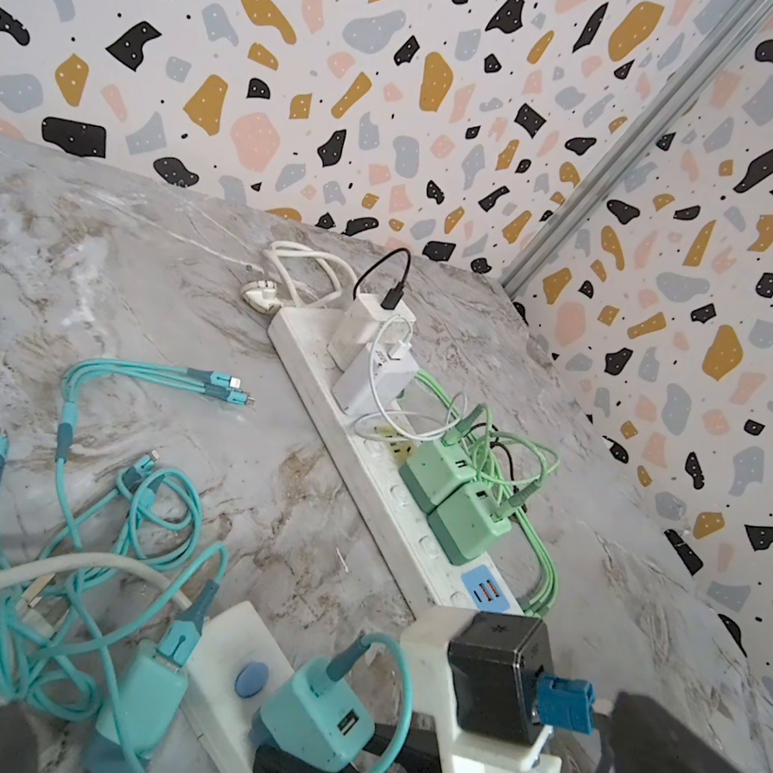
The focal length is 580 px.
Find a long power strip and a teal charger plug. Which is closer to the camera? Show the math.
Long power strip: at (431, 580), depth ≈ 40.3 cm
Teal charger plug: at (315, 720), depth ≈ 24.4 cm
Comparison: 24.4 < 40.3
Answer: teal charger plug
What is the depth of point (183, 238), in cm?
54.1
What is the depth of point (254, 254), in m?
0.586
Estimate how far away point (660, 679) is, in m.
0.524
